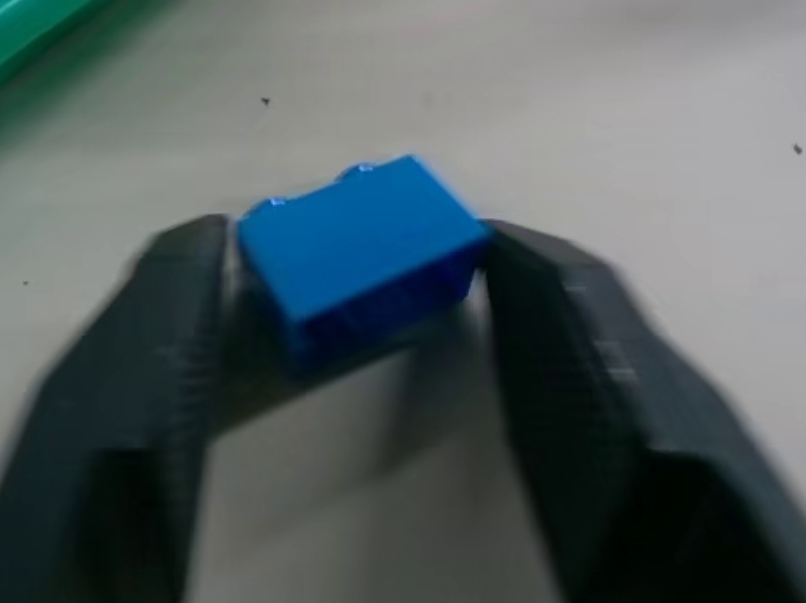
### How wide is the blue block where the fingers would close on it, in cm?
Roughly 3.2 cm

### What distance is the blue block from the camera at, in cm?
Roughly 10.1 cm

